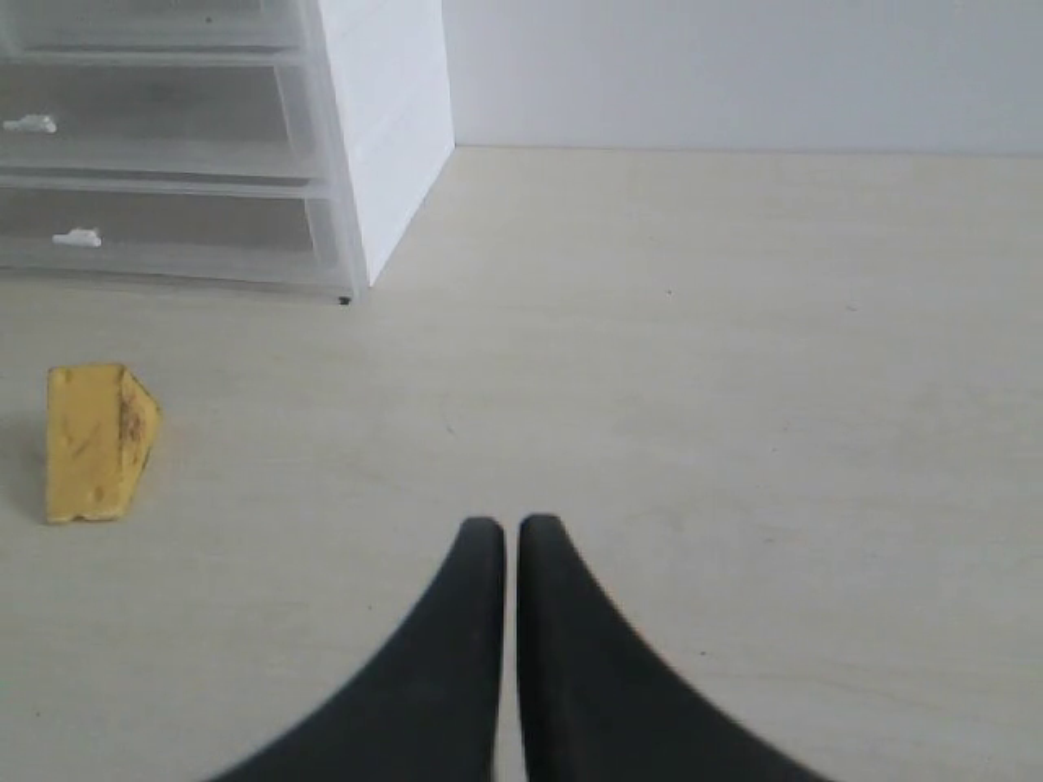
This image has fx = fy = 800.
[request] How long does the yellow sponge measure from end to end in centimeters?
[reply] about 7.2 centimetres
[request] What depth would a depth sensor at the camera report for the yellow sponge in centimeters?
[reply] about 36.6 centimetres
